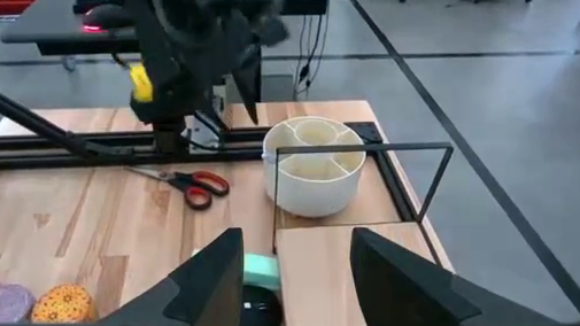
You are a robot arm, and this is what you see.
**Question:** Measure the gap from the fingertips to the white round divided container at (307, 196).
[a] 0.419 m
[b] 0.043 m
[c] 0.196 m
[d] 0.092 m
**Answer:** a

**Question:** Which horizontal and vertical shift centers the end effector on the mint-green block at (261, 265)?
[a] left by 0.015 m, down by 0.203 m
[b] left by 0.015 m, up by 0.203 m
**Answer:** a

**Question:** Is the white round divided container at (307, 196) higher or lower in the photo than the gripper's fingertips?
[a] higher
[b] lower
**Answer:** a

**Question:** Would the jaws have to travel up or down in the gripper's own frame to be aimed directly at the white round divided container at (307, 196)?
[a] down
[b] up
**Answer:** a

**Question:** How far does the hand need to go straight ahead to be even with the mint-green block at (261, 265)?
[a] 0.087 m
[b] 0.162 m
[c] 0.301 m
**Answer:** c

